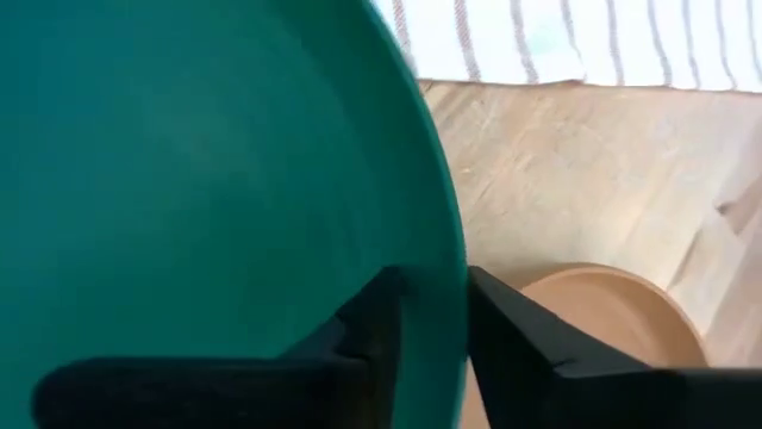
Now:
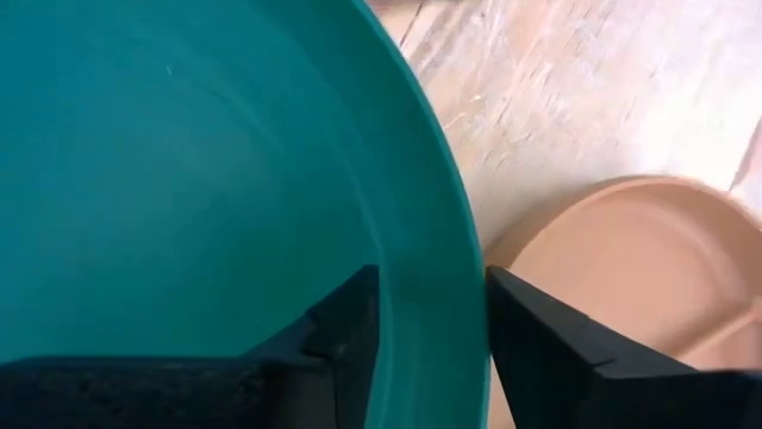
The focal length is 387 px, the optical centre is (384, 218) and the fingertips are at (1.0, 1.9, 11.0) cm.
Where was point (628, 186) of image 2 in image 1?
[586, 272]
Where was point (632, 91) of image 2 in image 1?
[598, 189]
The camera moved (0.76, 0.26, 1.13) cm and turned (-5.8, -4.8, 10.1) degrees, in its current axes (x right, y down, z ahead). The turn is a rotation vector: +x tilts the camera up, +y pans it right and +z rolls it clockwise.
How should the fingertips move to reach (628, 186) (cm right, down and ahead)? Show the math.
Match in image 1: (586, 272)
Lens distortion: small
With the camera's turn undone = (586, 272) rotated by (5.8, 4.8, -10.1) degrees = (631, 194)
Shift in y = 194 - 186 = 8 px, too small to triangulate
Depth ≈ 15.2 cm
Right of the camera = (x - centre x) × depth / focal length = (628 - 384) × 15.2 / 387 = 9.6 cm
Down from the camera = (y - centre y) × depth / focal length = (186 - 218) × 15.2 / 387 = -1.3 cm
From the fingertips = (right, down, depth) - fingertips = (9.6, -1.3, 15.2) - (1.0, 1.9, 11.0) = (8.6, -3.2, 4.2) cm
Is that point where the fingertips would close? no
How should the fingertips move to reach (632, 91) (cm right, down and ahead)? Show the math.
Match in image 1: (598, 189)
Lens distortion: small
With the camera's turn undone = (598, 189) rotated by (5.8, 4.8, -10.1) degrees = (634, 104)
Shift in y = 104 - 91 = 13 px
Pixels from centre = 104 - 218 = -114 px
Depth = (focal length × move down - pixels from centre × move ahead) / shift = (387 × 0.26 - (-114) × 1.13) / 13 = (100.62 - (-128.82)) / 13 = 229.44 / 13 = 17.6 cm
Right of the camera ≈ 11.4 cm
Down from the camera ≈ -5.9 cm
From the fingertips = (right, down, depth) - fingertips = (11.4, -5.9, 17.6) - (1.0, 1.9, 11.0) = (10.4, -7.8, 6.6) cm
Is that point where the fingertips would close? no
